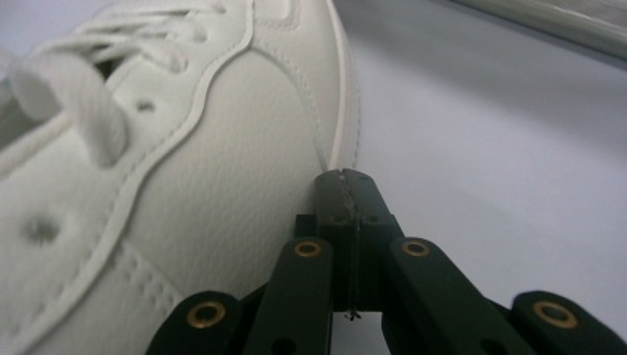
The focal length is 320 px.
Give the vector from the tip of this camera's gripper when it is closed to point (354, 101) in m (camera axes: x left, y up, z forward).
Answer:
(-0.011, 0.043, 0.042)

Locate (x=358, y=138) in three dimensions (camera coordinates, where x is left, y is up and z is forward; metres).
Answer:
(-0.021, 0.018, 0.151)

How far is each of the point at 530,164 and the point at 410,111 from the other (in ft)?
0.179

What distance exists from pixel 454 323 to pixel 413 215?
0.286 ft

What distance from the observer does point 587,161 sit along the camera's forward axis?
0.422ft

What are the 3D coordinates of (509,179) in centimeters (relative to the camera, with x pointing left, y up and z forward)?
(-8.1, -0.1, 13.2)

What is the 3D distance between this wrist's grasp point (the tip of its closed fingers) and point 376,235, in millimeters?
37

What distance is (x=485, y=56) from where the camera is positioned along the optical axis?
0.153 m

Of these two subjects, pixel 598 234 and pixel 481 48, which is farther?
pixel 481 48

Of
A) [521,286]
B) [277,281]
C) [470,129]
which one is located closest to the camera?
[277,281]

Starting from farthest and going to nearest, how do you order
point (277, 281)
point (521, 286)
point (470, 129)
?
1. point (470, 129)
2. point (521, 286)
3. point (277, 281)

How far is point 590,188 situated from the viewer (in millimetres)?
125

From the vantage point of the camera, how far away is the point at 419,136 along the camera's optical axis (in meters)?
0.146

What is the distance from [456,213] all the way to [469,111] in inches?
1.91

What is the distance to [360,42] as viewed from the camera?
17.1cm

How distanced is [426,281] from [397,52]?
135 millimetres

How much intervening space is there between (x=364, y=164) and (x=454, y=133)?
0.042 metres

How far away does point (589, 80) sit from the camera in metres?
0.140

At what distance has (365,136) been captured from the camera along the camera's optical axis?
0.151 metres

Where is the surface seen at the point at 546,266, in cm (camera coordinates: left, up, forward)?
(-8.7, -3.4, 11.9)

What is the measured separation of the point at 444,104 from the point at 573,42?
0.213 ft

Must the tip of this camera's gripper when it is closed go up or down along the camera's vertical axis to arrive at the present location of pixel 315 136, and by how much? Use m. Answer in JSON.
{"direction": "up", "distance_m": 0.023}

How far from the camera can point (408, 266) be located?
65mm

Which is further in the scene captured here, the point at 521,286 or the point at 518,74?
the point at 518,74

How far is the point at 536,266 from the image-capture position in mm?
120

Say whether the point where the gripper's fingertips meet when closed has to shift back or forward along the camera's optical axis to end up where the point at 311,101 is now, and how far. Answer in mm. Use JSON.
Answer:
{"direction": "forward", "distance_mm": 24}

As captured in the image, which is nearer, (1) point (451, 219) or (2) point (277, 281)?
(2) point (277, 281)
